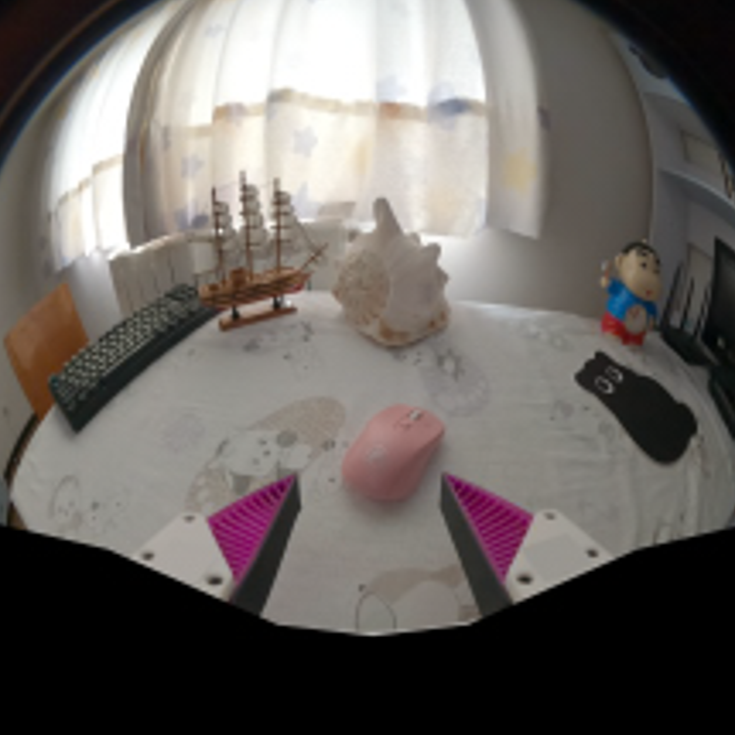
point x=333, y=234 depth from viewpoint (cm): 65.3
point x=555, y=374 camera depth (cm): 36.6
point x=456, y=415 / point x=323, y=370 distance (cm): 16.5
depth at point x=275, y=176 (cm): 54.0
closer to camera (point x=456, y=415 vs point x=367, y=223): point x=456, y=415
